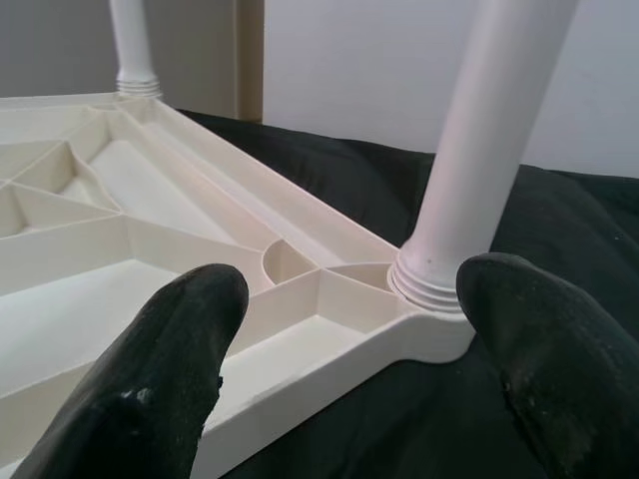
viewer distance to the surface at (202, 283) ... 8 centimeters.
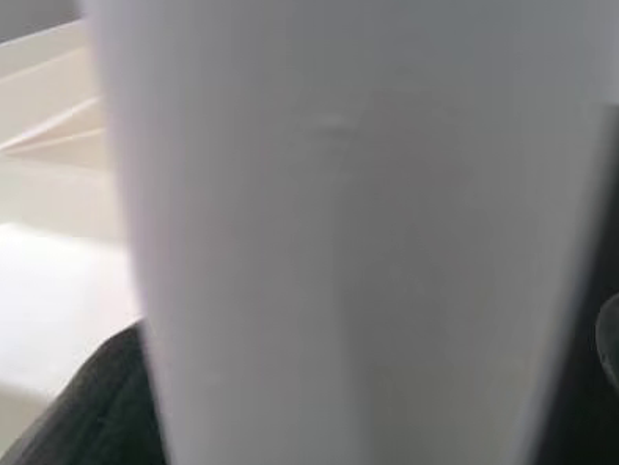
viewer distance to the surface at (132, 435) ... 7 centimeters.
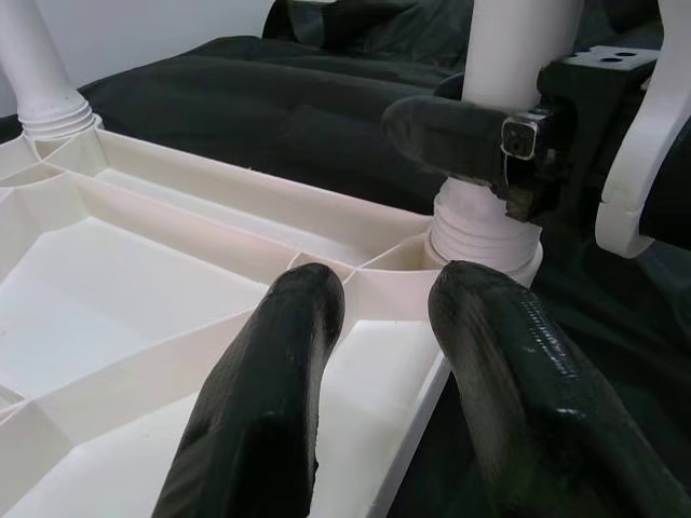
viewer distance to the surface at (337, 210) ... 25 centimeters.
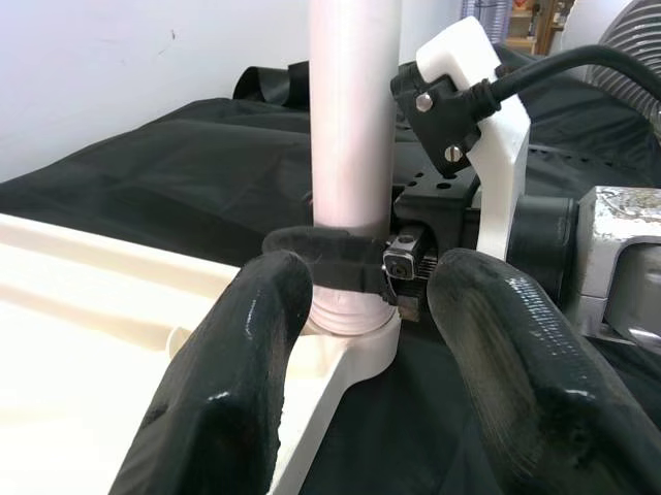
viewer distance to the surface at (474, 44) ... 14 centimeters.
